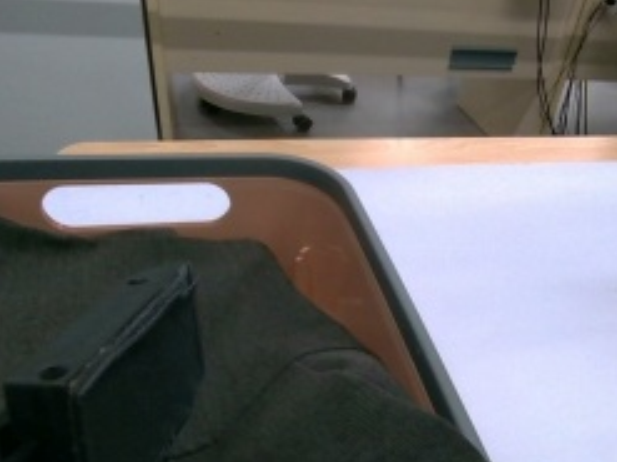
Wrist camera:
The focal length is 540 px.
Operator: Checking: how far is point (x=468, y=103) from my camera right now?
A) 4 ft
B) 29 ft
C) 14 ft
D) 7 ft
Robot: D) 7 ft
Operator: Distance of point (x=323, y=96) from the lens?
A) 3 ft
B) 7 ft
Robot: B) 7 ft
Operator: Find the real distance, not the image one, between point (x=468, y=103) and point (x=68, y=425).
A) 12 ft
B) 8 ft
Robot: B) 8 ft
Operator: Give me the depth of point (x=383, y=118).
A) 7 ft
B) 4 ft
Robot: A) 7 ft
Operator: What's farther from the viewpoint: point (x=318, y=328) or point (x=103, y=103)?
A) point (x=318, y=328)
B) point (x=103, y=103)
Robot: B) point (x=103, y=103)
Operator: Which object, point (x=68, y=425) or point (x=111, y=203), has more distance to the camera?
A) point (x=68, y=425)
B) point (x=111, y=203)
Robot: B) point (x=111, y=203)
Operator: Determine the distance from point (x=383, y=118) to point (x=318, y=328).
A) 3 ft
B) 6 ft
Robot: B) 6 ft
